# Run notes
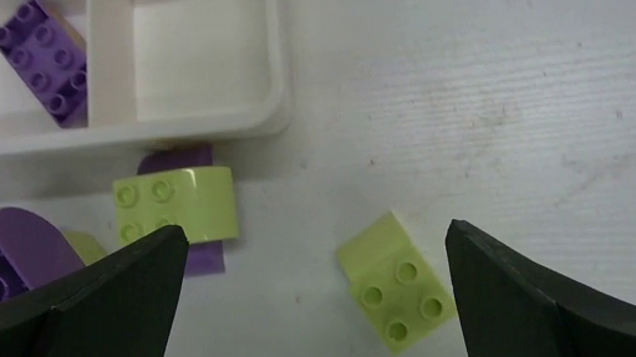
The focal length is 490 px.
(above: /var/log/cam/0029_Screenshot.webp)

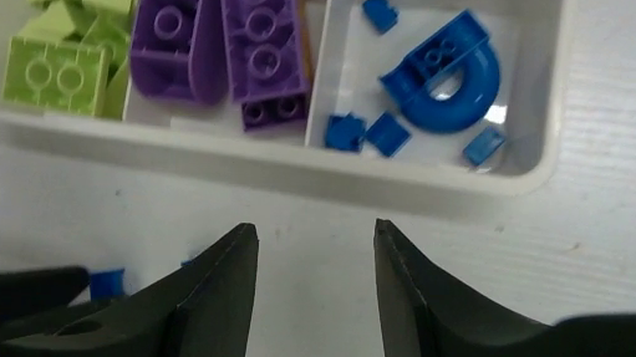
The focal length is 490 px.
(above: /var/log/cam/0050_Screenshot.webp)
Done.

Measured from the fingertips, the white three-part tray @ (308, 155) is 3.6 cm away.
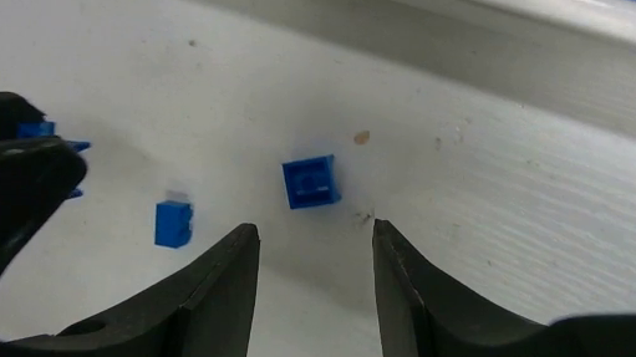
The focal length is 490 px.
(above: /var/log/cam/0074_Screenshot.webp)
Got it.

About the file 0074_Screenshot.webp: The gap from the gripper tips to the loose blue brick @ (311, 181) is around 2.0 cm.
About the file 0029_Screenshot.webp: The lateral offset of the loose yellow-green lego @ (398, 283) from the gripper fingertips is 3.1 cm to the right.
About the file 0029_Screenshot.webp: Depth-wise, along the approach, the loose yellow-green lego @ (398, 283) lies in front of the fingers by 0.6 cm.
